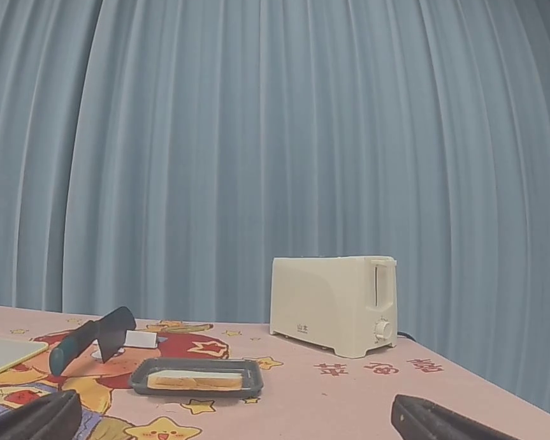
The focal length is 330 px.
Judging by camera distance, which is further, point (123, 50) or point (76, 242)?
point (123, 50)

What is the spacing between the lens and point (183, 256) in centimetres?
123.8

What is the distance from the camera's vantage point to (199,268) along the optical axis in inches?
48.50

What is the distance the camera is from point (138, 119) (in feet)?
4.303

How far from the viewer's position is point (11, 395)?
25.8 cm

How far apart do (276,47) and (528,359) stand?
5.908 feet

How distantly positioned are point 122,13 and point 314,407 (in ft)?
5.878

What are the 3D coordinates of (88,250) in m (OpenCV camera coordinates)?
(-0.760, 0.123, 1.218)

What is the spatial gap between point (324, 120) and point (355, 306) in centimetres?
99.3

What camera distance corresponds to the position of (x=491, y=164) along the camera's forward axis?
4.402 feet

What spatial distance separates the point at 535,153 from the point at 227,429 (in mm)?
1767

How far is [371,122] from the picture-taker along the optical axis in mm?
1352

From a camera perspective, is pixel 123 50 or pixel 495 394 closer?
pixel 495 394

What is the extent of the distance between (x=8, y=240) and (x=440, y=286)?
1.882 metres

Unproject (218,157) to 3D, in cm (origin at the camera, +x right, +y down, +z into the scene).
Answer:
(-22.1, -24.7, 128.4)

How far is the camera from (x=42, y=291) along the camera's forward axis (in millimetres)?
1152

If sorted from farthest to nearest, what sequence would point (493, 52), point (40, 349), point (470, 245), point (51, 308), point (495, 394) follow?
point (493, 52), point (470, 245), point (51, 308), point (40, 349), point (495, 394)

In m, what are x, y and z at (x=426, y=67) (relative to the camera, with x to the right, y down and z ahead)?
(0.700, -0.697, 1.392)

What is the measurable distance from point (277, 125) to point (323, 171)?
0.265 m

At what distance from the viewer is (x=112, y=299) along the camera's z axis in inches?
46.98

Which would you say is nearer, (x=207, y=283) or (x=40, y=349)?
(x=40, y=349)

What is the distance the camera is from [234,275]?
1237 mm

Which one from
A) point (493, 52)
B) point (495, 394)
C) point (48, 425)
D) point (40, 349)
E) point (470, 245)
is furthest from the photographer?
point (493, 52)
